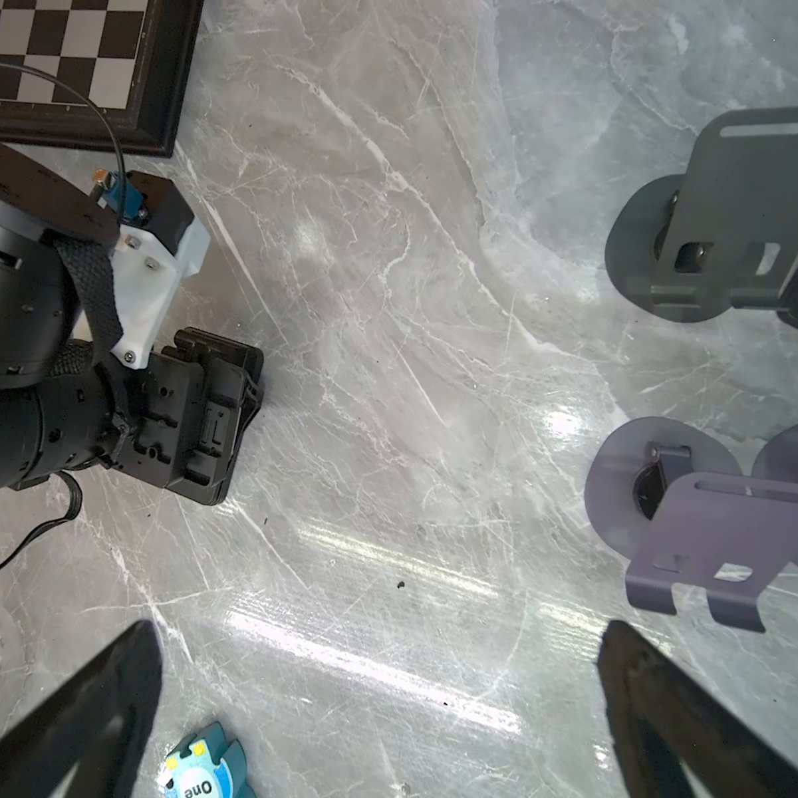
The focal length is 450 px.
Prompt: What is the remaining forward travel for the fingers to reach the chessboard at (116, 48)?
Response: ~34.8 cm.

Prompt: need to line up on the chessboard at (116, 48), how much each way
Response: Left: 20.4 cm; up: 15.2 cm.

